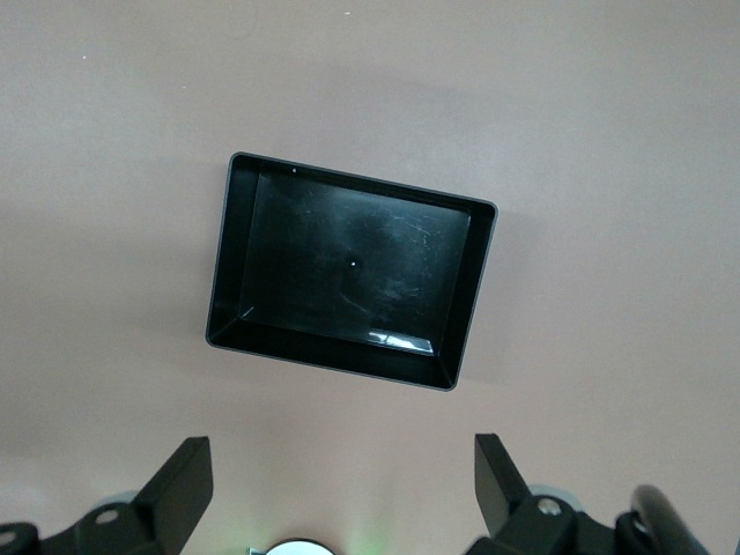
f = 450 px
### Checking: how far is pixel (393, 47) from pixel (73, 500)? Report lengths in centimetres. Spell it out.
eighty-four centimetres

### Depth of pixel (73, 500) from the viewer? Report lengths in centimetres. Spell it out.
seventy-one centimetres

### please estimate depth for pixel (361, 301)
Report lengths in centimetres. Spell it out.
sixty-five centimetres

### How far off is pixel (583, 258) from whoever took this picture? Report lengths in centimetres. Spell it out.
sixty-three centimetres

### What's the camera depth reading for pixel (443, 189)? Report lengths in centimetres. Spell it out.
sixty-two centimetres

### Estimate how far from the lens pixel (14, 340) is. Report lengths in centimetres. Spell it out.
sixty-seven centimetres

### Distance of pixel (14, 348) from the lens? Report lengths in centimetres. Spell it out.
sixty-seven centimetres

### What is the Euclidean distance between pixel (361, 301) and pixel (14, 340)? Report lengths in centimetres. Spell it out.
fifty-three centimetres

